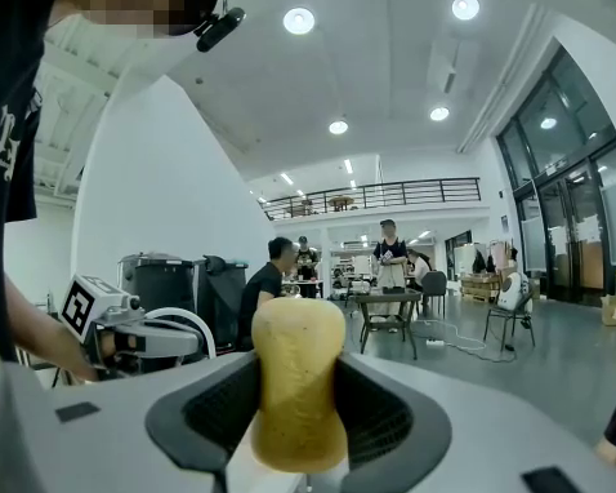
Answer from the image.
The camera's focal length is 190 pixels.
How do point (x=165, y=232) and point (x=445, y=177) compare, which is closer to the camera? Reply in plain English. Checking point (x=165, y=232) against point (x=445, y=177), the one with less depth is point (x=165, y=232).
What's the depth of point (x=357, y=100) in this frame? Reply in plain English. Point (x=357, y=100) is at a depth of 4.94 m.
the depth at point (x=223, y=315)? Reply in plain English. The z-distance from the camera to point (x=223, y=315) is 1.90 m.
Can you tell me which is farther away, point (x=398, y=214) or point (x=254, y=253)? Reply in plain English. Of point (x=398, y=214) and point (x=254, y=253), the one farther from the camera is point (x=398, y=214).
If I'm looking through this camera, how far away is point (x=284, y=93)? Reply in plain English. Point (x=284, y=93) has a depth from the camera of 4.82 m.
